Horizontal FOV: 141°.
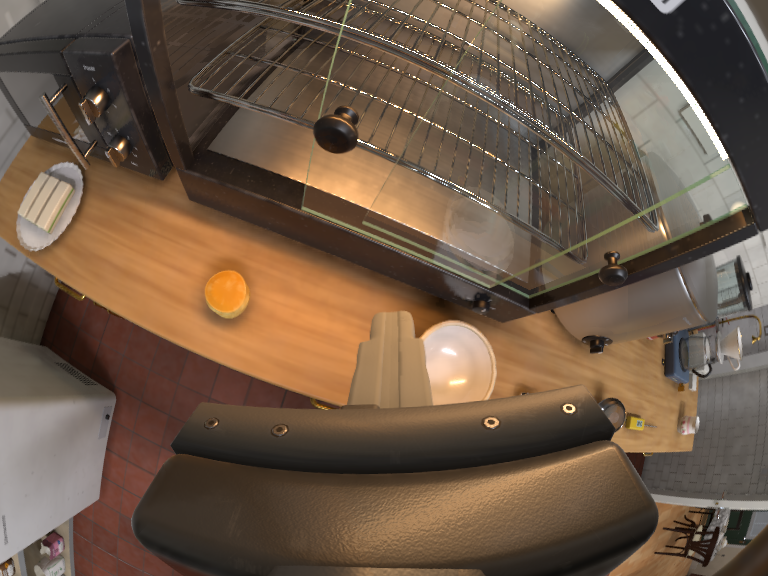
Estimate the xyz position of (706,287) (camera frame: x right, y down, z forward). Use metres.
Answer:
(0.524, -0.001, 0.309)

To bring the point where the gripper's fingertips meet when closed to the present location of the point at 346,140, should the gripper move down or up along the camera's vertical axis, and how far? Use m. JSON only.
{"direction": "up", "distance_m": 0.122}

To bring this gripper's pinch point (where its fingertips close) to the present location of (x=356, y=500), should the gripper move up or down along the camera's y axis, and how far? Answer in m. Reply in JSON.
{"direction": "down", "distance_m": 0.018}

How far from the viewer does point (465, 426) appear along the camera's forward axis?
65mm

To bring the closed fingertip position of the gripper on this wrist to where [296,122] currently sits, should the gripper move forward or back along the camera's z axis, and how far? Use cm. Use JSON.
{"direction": "forward", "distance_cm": 10.7}

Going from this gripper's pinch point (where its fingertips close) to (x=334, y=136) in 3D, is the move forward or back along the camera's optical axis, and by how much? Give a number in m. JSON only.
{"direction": "forward", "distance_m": 0.031}

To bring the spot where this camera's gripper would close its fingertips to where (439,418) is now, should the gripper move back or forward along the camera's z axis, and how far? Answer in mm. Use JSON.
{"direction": "back", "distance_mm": 94}

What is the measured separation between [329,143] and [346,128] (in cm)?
1.8

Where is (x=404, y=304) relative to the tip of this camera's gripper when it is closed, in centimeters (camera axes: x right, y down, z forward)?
(2.7, 0.4, 31.9)

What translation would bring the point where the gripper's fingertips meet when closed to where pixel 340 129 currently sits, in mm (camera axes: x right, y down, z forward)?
(-34, -127, 26)

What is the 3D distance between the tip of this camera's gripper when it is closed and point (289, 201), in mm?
264

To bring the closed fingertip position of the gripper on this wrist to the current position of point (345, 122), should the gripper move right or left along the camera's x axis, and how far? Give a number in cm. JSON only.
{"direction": "left", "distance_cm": 3.1}

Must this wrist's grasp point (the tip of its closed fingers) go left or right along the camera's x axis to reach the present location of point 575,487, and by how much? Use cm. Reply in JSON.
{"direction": "right", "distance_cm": 3.1}

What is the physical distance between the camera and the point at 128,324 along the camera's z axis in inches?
40.79

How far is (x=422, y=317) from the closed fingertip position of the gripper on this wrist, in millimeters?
329

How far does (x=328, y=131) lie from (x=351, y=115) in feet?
0.094

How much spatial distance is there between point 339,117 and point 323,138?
0.063 feet

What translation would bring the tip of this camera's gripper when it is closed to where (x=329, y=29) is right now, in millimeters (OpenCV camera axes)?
(-44, -209, 6)

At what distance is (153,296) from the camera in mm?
362

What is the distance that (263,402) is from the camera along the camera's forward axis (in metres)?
1.159
